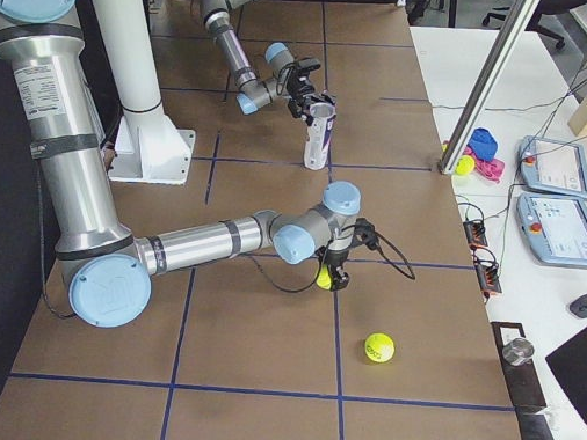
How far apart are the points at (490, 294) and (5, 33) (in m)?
1.31
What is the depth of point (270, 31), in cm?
199.0
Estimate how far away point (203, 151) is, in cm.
150.6
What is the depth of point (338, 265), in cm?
100.7
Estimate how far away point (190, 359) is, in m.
1.06
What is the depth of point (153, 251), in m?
0.81
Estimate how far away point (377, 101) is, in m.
1.69
